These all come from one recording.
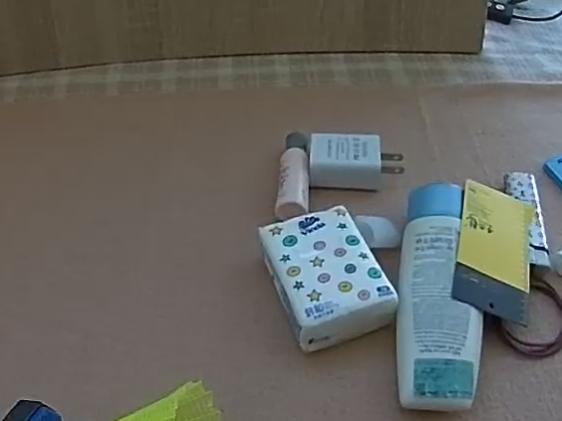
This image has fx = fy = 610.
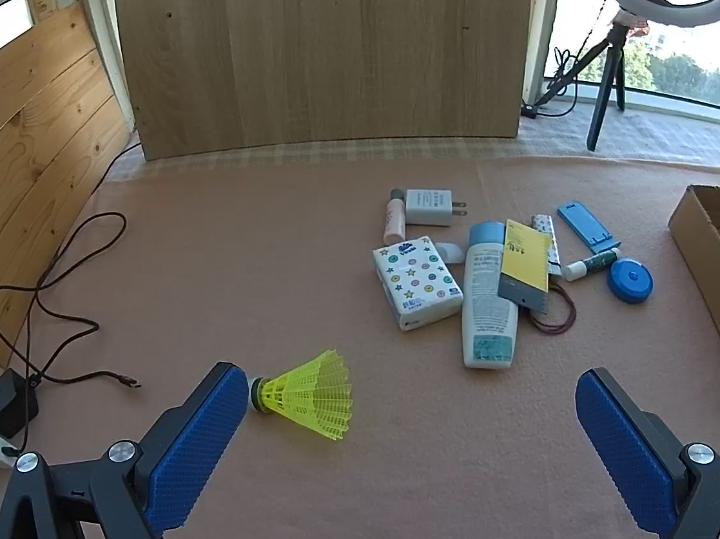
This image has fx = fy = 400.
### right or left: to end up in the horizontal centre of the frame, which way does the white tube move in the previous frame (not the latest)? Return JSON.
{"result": "left"}

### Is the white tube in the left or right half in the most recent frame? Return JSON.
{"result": "right"}

